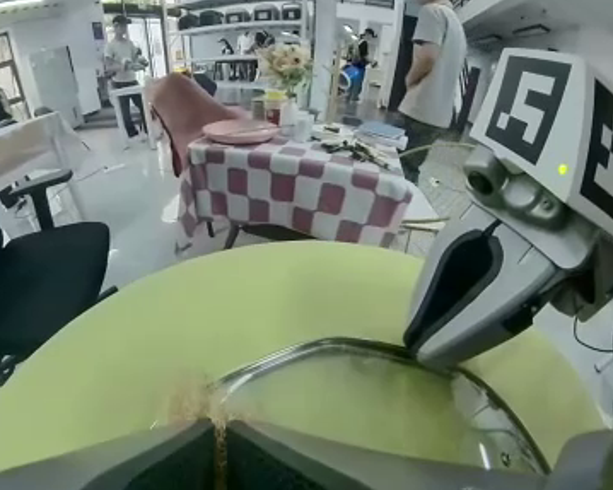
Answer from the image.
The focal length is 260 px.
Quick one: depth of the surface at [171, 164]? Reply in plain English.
The surface at [171, 164] sits 98.3 in from the camera.
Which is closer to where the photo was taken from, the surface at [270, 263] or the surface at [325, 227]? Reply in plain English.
Between the surface at [270, 263] and the surface at [325, 227], the one that comes first in depth is the surface at [270, 263].
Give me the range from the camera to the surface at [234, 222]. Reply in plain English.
Judging by eye, the surface at [234, 222] is 33.3 in from the camera.
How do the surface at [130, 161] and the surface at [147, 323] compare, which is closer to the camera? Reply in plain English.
When the surface at [130, 161] and the surface at [147, 323] are compared by distance to the camera, the closer is the surface at [147, 323].
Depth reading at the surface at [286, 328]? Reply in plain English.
The distance from the camera to the surface at [286, 328] comes out to 7.5 in.
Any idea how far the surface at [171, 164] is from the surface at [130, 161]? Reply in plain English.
The real-world distance between the surface at [171, 164] and the surface at [130, 161] is approximately 23.2 in.
